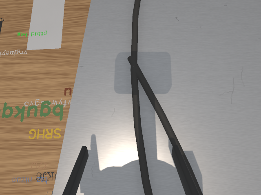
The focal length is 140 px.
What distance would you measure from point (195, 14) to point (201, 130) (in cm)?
12.0

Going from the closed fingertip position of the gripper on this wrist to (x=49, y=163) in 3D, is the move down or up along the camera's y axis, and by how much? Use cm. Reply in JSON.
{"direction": "down", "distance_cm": 1.8}

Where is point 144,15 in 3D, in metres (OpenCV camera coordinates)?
(0.015, -0.089, 0.150)

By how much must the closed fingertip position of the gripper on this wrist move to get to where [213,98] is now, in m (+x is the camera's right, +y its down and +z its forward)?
(0.077, -0.040, 0.022)

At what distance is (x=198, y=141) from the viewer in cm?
12.0

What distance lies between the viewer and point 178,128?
0.124 meters

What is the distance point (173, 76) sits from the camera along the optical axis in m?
0.134

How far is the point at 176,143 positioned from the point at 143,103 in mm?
44

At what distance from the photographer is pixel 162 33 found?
0.144 meters

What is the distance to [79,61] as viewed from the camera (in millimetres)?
141

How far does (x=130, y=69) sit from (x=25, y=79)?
0.349 feet

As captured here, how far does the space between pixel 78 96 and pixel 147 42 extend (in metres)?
0.088

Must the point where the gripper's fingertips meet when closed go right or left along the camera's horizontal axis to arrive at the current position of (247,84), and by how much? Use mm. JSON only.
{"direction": "right", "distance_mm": 109}

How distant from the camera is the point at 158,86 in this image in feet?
0.435

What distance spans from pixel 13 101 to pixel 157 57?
14.9cm

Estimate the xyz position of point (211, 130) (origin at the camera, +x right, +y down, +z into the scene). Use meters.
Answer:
(0.071, 0.029, 0.122)

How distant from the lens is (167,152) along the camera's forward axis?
12.0cm

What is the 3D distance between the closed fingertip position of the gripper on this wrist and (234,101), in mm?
104

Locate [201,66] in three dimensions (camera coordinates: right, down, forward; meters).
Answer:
(0.069, -0.030, 0.135)

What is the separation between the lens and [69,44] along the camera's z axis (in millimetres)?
148

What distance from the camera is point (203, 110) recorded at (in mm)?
126

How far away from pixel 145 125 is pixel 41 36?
14.5cm
